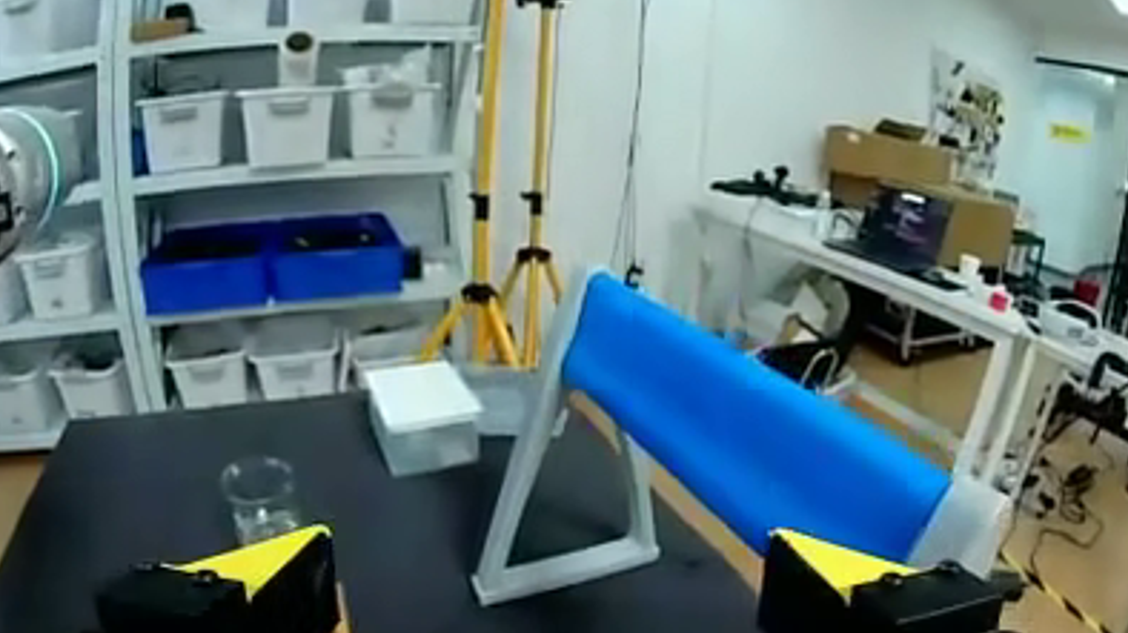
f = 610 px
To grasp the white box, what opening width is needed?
Probably around 113 mm.
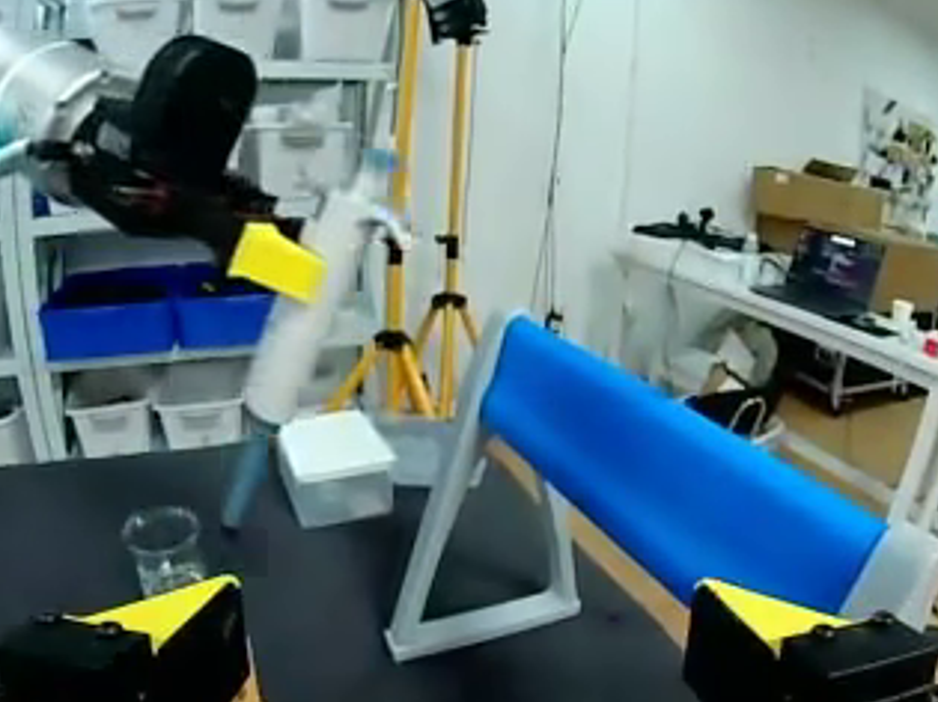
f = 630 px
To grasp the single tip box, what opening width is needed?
Probably around 117 mm.
